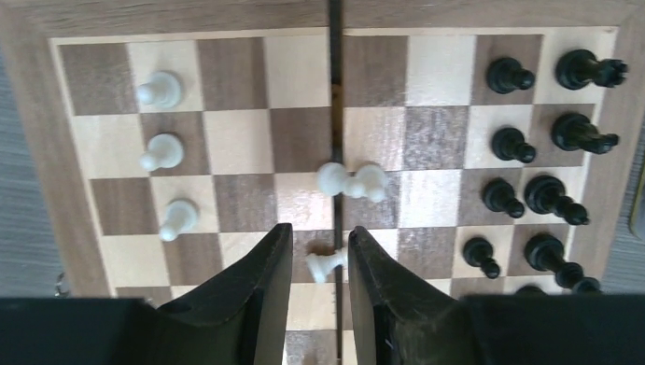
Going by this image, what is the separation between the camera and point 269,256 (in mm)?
106

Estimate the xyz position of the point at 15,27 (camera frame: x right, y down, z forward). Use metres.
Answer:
(-0.131, -0.066, 0.172)

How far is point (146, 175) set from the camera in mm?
194

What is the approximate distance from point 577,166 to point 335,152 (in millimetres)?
119

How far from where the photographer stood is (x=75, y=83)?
0.18 m

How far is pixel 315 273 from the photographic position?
0.637ft

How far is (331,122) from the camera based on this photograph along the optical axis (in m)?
0.19

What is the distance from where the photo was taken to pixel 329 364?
0.23 metres

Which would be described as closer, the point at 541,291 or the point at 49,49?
the point at 49,49

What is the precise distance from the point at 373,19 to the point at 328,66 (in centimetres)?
2.8

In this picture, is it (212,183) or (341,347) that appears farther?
(341,347)

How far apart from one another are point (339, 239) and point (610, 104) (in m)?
0.14

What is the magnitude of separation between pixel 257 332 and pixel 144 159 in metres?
0.12

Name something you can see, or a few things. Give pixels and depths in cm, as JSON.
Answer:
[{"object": "little cream-white pawn", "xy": [325, 265], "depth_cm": 19.7}]

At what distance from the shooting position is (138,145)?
18.9 centimetres

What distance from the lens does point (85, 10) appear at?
0.17 m

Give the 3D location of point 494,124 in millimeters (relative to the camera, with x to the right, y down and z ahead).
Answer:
(80, -27, 188)

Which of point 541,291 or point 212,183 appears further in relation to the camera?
point 541,291
